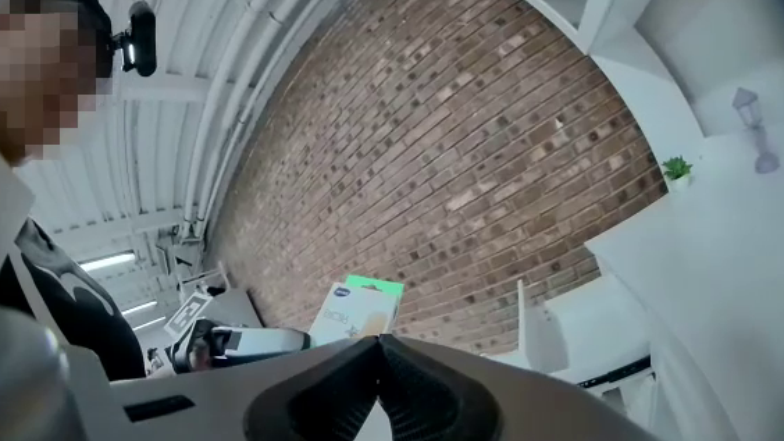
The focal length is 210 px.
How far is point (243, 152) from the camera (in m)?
1.754
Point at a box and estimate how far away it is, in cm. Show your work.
Position in the image: (350, 312)
Edges: (317, 316), (399, 301)
Span in pixels = sqrt((399 - 317)^2 + (316 - 301)^2) = 83 px
Physical span: about 8.1 cm
Depth = focal length * physical span / span in pixels = 210 * 8.1 / 83 = 20.5 cm
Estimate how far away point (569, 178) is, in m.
0.594
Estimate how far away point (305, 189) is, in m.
1.337
